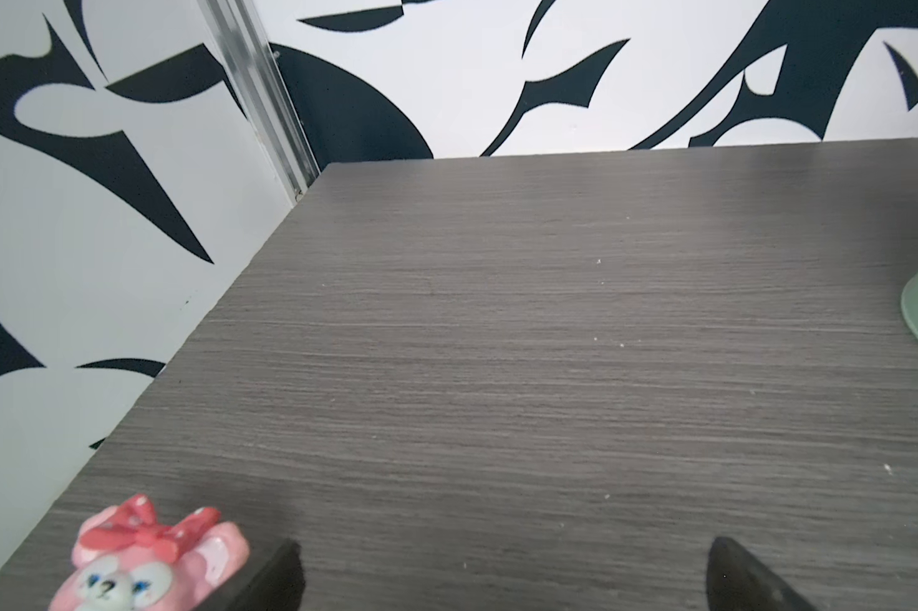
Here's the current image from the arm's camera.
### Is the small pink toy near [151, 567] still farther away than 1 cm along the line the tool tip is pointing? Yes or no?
Yes

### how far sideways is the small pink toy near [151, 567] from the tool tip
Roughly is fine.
Left: 11 cm

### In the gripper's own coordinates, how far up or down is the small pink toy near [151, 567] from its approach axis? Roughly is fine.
Down: 4 cm

